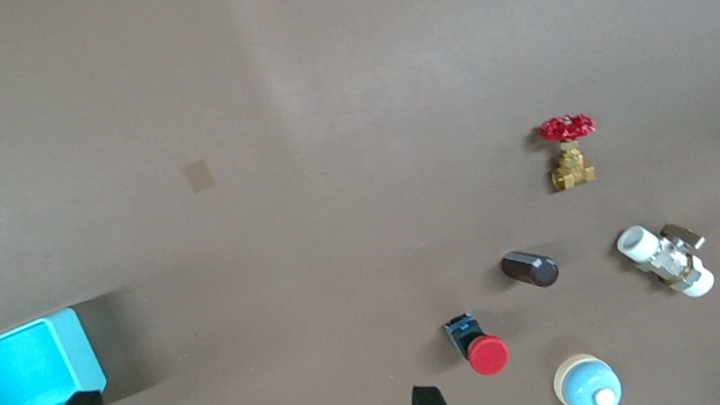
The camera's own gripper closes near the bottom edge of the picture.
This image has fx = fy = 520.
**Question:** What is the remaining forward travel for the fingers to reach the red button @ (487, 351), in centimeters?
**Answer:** 32.4 centimeters

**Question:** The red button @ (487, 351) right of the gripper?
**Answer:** Yes

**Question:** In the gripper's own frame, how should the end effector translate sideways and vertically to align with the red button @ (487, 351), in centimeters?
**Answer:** Right 19.5 centimeters, down 10.8 centimeters

